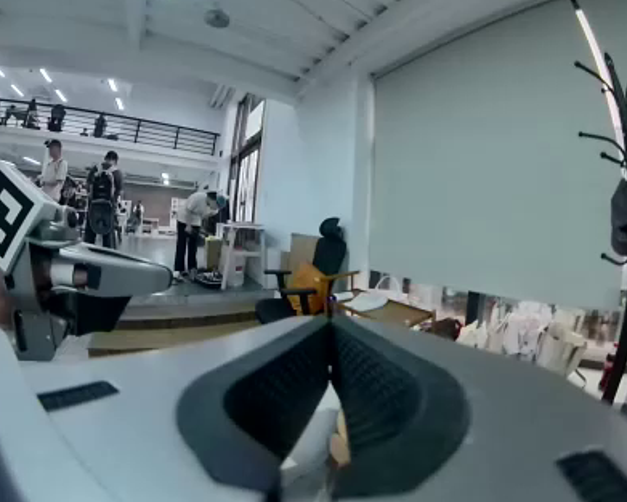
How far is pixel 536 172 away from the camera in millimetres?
934

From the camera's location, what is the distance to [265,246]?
9.876 feet

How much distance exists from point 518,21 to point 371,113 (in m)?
1.42

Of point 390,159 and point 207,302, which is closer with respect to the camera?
point 390,159

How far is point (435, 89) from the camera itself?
4.521 ft

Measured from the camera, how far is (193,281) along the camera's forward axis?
3.05 meters

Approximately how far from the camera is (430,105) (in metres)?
1.44

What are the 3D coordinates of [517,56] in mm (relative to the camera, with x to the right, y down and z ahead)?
(1235, -1112, 844)

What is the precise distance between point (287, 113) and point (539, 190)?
3.10 meters

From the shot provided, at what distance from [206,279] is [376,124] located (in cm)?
256.1

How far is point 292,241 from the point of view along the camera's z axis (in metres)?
2.78

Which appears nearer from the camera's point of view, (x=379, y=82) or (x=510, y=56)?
(x=510, y=56)

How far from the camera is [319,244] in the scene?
2227mm

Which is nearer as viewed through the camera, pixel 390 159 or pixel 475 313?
pixel 475 313

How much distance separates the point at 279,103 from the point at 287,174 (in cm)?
132.6

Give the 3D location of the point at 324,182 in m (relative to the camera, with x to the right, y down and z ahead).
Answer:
(0.106, -0.671, 2.288)

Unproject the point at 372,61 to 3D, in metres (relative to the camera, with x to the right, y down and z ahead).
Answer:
(0.526, -1.712, 1.719)

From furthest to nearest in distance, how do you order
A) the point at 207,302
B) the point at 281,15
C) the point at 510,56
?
the point at 207,302 > the point at 281,15 > the point at 510,56

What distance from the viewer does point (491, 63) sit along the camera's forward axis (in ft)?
3.25

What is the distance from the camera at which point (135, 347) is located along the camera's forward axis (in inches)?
68.23

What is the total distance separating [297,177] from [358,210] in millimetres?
1092

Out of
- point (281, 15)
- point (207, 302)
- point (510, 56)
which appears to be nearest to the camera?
point (510, 56)

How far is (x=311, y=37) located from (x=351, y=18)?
47.7 cm
